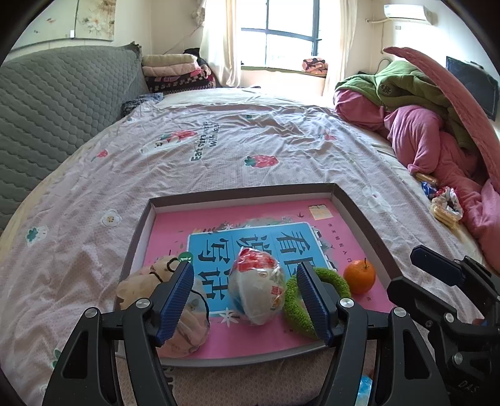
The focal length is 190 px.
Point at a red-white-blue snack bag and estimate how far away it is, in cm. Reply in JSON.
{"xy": [256, 284], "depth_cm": 14.7}
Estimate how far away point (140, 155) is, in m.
0.41
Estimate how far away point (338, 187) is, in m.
0.29
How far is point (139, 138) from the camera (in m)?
0.49
